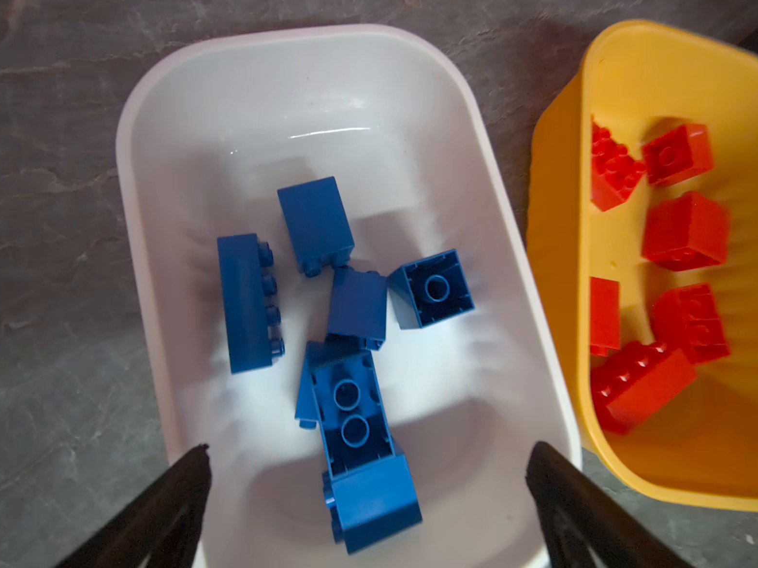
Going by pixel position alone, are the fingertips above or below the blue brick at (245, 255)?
The fingertips appear below the blue brick at (245, 255) in the picture.

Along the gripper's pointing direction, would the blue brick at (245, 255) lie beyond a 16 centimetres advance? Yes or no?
no

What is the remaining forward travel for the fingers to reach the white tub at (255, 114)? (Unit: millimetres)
Close to 142 millimetres.

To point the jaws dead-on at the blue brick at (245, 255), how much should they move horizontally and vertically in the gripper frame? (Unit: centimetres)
It's 6.0 centimetres left and 2.3 centimetres up.

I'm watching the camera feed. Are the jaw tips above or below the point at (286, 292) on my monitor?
In the camera image, the jaw tips are below the point at (286, 292).

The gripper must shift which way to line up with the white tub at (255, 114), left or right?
That's left.

